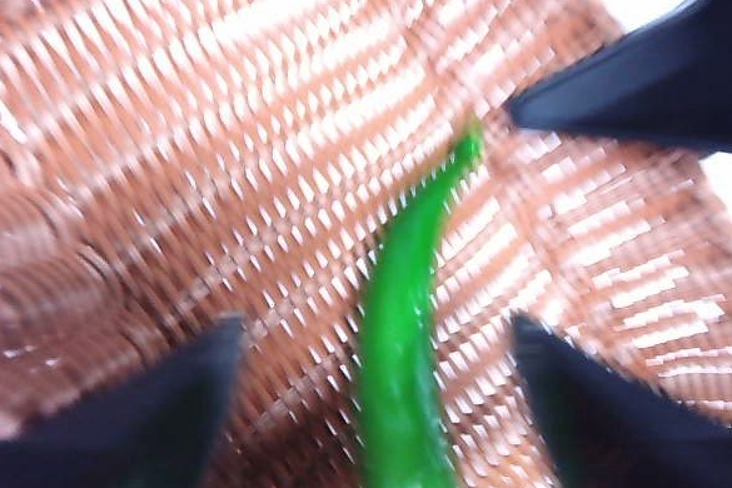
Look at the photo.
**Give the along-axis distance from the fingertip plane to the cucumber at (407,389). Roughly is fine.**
1 centimetre

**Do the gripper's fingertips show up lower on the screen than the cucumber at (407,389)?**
no

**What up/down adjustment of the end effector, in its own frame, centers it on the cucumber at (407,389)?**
0.024 m down

